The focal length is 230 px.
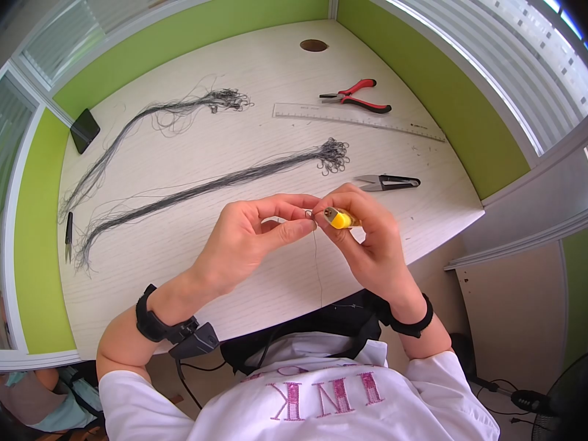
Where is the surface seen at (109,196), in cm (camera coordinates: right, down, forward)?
(-32.1, -4.0, 29.5)

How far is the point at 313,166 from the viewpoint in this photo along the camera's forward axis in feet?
1.004

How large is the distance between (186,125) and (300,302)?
329 mm

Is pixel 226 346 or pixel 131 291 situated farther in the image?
pixel 226 346

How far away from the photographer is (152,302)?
0.182 metres

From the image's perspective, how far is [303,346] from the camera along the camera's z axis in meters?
0.365

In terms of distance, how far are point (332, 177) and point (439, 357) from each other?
1.009 feet

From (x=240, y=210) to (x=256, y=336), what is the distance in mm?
335

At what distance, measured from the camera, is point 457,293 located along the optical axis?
34.45 inches

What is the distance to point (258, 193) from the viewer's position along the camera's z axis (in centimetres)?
29.7

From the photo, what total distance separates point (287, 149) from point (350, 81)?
0.202m

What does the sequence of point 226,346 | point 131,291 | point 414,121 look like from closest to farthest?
point 131,291, point 414,121, point 226,346

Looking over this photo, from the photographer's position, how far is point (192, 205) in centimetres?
29.3

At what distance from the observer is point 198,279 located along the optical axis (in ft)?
0.574

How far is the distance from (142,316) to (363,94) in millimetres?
454

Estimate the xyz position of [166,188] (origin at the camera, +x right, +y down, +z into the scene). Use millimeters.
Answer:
(-192, -47, 300)

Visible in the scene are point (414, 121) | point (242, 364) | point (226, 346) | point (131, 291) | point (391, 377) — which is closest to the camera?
point (391, 377)

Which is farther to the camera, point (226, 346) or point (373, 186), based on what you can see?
point (226, 346)

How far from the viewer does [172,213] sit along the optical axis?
0.290 meters

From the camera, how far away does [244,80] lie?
352mm

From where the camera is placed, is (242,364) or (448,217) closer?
(448,217)

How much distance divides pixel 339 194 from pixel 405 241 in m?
0.150

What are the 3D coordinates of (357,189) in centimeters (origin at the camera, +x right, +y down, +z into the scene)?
(6.0, -2.9, 20.6)
